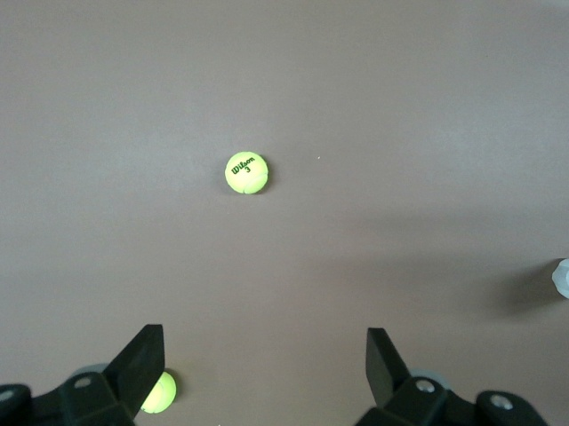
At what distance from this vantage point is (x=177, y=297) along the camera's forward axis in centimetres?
62.0

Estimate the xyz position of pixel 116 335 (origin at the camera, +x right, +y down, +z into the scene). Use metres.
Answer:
(-0.315, 0.220, 0.630)

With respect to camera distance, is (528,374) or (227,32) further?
(528,374)

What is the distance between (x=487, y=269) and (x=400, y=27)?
0.438 meters

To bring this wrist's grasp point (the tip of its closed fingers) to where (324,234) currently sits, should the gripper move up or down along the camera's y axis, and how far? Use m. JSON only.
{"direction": "up", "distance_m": 0.031}

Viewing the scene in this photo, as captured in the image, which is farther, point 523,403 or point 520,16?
point 520,16

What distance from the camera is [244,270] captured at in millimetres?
612

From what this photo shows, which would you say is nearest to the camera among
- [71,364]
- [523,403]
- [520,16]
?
[523,403]

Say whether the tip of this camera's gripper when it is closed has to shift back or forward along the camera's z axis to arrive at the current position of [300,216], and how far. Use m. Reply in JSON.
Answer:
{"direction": "forward", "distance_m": 0.436}

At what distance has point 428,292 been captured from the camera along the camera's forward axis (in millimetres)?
607

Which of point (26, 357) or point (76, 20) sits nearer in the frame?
point (76, 20)

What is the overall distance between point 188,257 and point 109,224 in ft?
0.503

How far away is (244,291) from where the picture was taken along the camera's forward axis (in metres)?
0.616

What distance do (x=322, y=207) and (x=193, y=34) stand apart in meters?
0.364

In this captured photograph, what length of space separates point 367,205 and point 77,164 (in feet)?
1.679

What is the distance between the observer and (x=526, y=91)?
1.867 ft

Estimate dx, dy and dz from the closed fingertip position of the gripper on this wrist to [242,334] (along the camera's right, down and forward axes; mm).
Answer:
(-71, 151, 459)

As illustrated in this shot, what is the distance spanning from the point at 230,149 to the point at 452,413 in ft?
1.776

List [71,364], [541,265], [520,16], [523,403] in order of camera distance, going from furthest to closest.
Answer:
[71,364] → [541,265] → [520,16] → [523,403]

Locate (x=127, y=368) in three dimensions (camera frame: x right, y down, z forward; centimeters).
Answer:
(-5.5, 5.2, 11.7)

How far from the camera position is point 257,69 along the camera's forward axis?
577 millimetres

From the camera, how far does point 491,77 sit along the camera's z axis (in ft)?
1.865

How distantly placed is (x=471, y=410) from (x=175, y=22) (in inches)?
25.78

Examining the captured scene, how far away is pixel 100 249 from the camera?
2.017 ft

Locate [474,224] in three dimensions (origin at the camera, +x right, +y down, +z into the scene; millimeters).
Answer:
(324, 13, 593)

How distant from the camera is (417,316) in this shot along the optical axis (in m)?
0.611

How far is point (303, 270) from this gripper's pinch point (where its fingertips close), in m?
0.448
